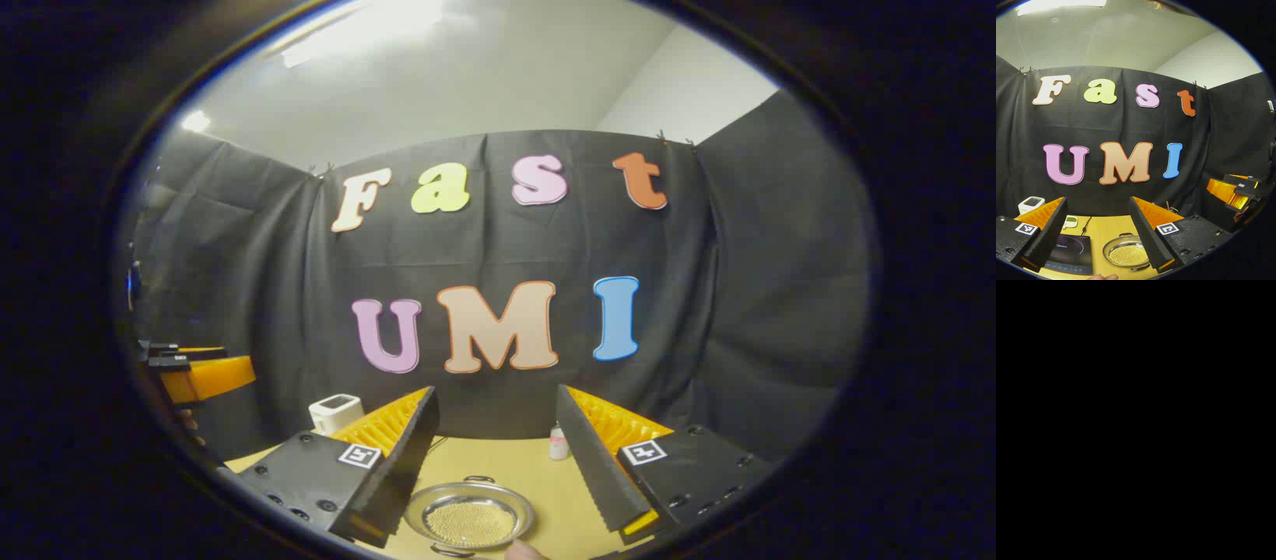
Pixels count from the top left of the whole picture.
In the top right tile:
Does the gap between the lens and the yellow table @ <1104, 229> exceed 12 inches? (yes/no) yes
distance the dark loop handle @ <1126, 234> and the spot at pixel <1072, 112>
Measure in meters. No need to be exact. about 0.93 meters
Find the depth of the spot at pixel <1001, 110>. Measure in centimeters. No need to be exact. about 46 centimeters
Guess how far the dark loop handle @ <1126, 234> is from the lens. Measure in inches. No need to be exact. about 21 inches
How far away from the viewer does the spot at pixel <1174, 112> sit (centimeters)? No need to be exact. about 92 centimeters
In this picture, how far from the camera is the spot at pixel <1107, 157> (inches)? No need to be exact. about 29 inches
